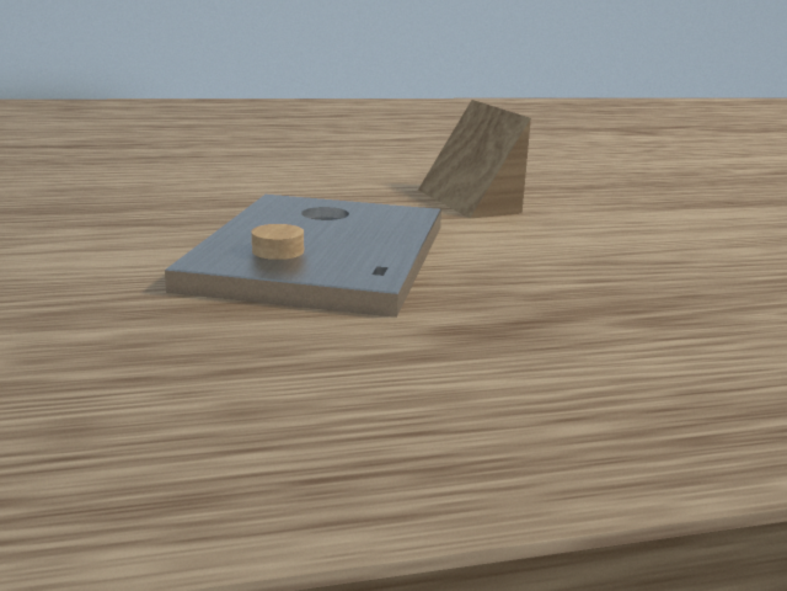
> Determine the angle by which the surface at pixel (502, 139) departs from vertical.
32°
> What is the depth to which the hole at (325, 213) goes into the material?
0.005 m
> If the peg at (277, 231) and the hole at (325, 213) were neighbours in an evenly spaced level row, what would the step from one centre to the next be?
0.057 m
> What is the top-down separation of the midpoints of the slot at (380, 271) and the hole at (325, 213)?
0.079 m
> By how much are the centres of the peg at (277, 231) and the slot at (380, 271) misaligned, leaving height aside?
0.045 m
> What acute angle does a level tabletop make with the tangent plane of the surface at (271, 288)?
90°
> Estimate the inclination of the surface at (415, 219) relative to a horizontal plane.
0°
